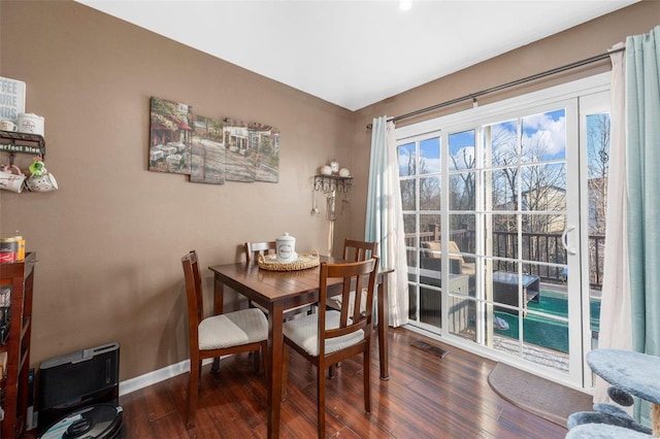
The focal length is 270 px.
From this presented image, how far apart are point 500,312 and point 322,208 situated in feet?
6.60

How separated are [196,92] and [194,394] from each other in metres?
2.16

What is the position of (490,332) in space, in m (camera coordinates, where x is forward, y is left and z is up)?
(2.41, -1.44, -1.02)

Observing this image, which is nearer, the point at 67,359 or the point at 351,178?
the point at 67,359

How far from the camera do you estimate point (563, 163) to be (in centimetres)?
200

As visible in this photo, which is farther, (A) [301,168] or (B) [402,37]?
(A) [301,168]

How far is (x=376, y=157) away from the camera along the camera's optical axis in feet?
9.96

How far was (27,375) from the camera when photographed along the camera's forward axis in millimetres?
1443

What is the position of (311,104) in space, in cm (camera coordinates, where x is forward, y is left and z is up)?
(301, 20, 130)

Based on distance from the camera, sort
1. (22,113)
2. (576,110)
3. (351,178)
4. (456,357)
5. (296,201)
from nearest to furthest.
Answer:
(22,113), (576,110), (456,357), (296,201), (351,178)

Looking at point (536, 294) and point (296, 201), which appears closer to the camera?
point (536, 294)

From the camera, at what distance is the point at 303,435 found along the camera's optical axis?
1494 millimetres

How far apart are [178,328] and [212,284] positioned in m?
0.39

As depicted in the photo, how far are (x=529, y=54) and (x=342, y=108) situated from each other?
74.5 inches

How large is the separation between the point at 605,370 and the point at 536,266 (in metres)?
1.13

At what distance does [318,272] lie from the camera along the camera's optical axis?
6.40ft

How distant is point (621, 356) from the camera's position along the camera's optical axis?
4.09 ft

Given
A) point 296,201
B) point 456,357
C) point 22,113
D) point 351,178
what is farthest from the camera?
point 351,178

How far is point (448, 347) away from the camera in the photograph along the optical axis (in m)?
2.50

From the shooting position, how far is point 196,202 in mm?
2174

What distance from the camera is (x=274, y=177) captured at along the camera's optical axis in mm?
2668

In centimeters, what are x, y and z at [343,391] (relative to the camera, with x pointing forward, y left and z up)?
(187, -10, -120)

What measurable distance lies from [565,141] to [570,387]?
5.84ft
